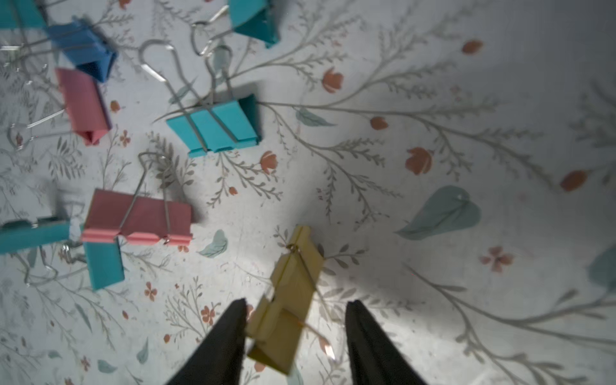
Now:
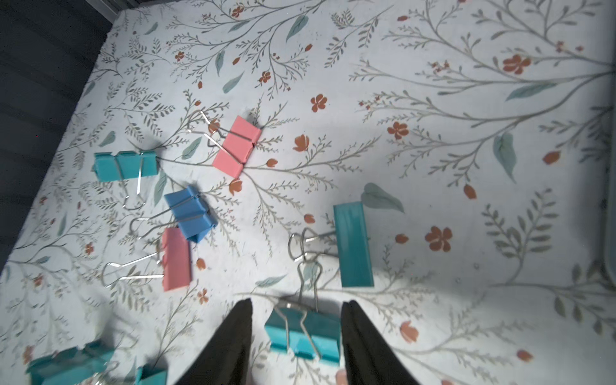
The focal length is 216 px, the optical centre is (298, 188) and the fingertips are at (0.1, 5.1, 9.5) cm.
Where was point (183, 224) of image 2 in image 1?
[68, 53]
